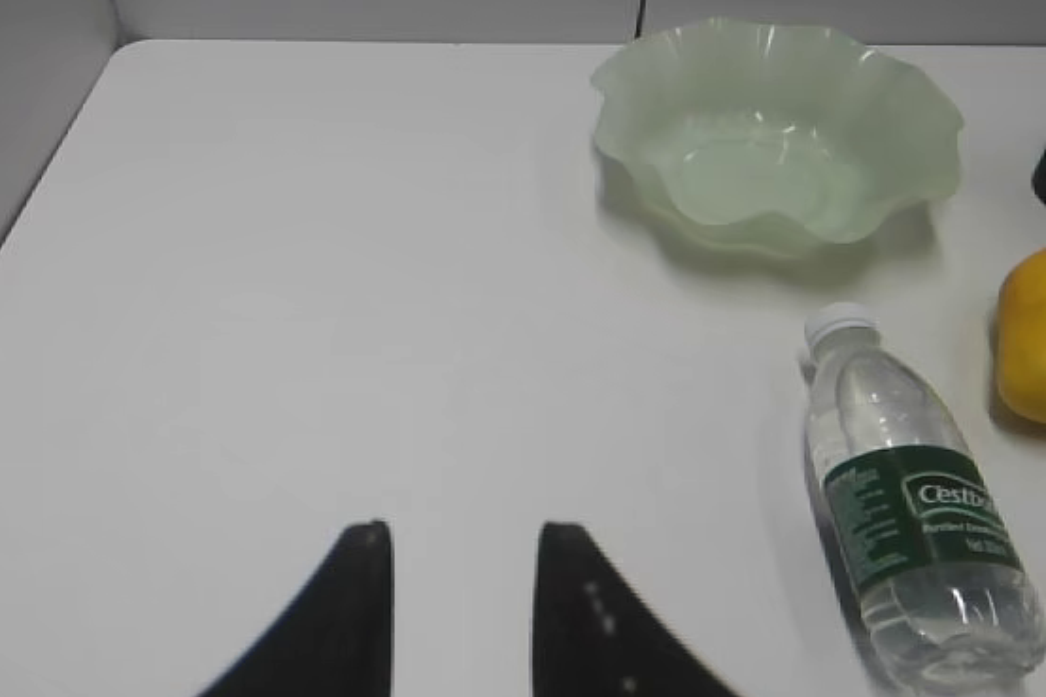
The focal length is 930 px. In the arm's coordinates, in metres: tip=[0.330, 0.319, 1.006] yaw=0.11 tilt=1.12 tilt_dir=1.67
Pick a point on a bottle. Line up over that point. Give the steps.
Bottle: pixel (946, 597)
Going straight down, the gripper lands: below the picture
Gap right in the picture ≈ 0.180 m
Gap up in the picture ≈ 0.105 m
Picture right, in the arm's axes = (cos(yaw), sin(yaw)) = (cos(0.11), sin(0.11)) = (0.994, 0.110)
Picture up, in the arm's axes = (-sin(yaw), cos(yaw)) = (-0.110, 0.994)
Move = gap right × picture right + gap up × picture up = 0.180 × (0.994, 0.110) + 0.105 × (-0.110, 0.994) = (0.167, 0.124) m
Goal = tip + move = (0.330, 0.319) + (0.167, 0.124) = (0.497, 0.443) m
Distance to move = √(0.167² + 0.124²) = 0.208 m
Lined up to begin with (within 0.02 m)? 0.208 ≥ 0.02, so no
